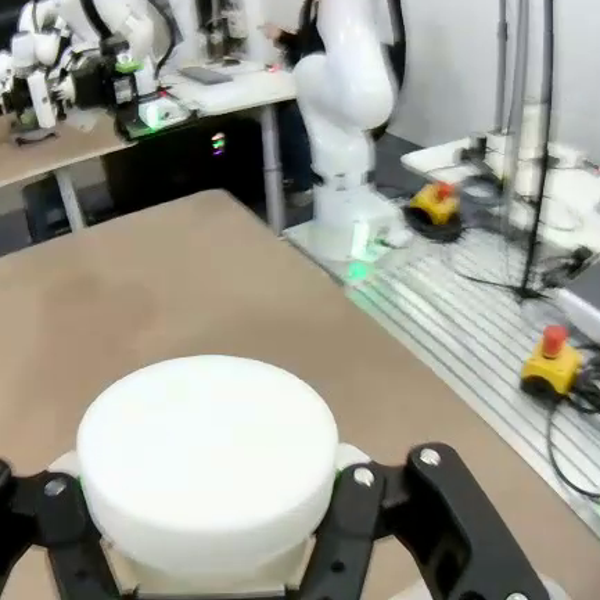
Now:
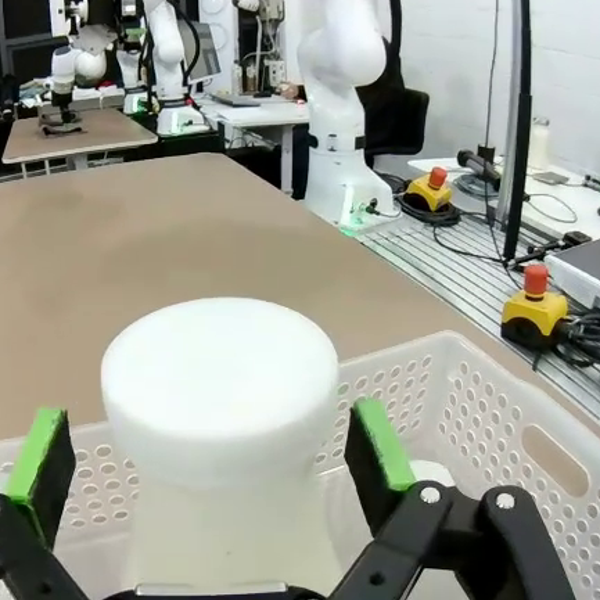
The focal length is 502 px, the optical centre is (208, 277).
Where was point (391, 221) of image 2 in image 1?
[404, 249]
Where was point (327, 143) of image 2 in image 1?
[335, 182]
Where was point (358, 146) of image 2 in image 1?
[368, 180]
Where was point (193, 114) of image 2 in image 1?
[168, 105]
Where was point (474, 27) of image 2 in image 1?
out of view
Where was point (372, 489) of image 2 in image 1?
on the gripper
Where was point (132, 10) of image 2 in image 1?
[129, 94]
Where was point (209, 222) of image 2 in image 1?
[245, 323]
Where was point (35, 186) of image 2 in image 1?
[41, 264]
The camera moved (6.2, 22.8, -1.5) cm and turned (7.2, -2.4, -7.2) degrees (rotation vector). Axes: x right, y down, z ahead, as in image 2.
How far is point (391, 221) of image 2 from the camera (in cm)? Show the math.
Match in image 1: (404, 249)
Lens distortion: too large to triangulate
Depth ~ 99.1 cm
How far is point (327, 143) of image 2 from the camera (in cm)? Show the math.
Match in image 1: (335, 182)
Lens distortion: too large to triangulate
Depth ~ 92.3 cm
